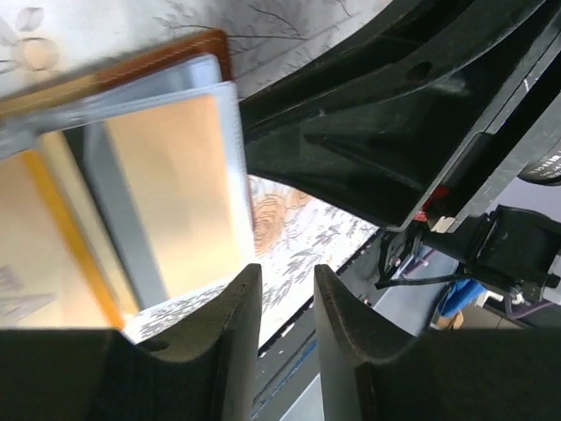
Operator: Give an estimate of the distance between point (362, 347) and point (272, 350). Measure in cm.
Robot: 25.9 cm
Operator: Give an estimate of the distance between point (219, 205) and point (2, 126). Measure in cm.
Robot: 8.2 cm
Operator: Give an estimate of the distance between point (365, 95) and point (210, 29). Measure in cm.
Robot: 6.7 cm
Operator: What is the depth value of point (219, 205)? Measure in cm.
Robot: 17.5 cm
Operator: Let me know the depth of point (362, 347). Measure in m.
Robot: 0.070 m
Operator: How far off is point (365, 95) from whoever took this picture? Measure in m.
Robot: 0.135 m
